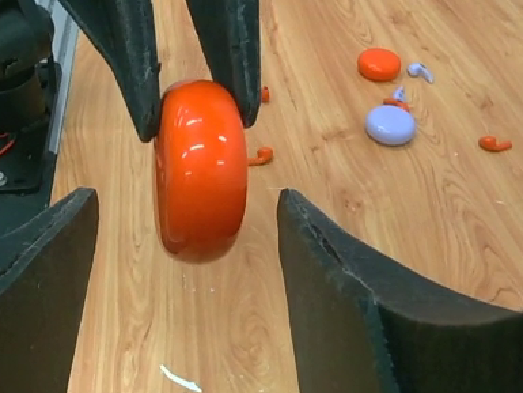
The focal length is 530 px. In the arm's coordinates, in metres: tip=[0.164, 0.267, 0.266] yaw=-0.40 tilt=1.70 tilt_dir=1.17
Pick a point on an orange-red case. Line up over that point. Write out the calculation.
Orange-red case: at (201, 166)
Spot straight below the gripper: (186, 202)
Error right in the picture: about 0.004 m
Error up in the picture: about -0.014 m, after correcting for the viewing angle (in raw pixels, the point is above the landing spot)
Picture right, in the arm's axes = (cos(yaw), sin(yaw)) = (cos(-0.40), sin(-0.40)) = (0.921, -0.389)
Picture up, in the arm's axes = (-sin(yaw), cos(yaw)) = (0.389, 0.921)
Move = error right * picture right + error up * picture up = 0.004 * (0.921, -0.389) + (-0.014) * (0.389, 0.921) = (-0.002, -0.014) m
Goal = tip + move = (0.164, 0.267) + (-0.002, -0.014) = (0.162, 0.253) m
Length of the move = sqrt((-0.002)^2 + (-0.014)^2) = 0.014 m
Lined up to begin with (within 0.02 m)? 0.014 < 0.02, so yes
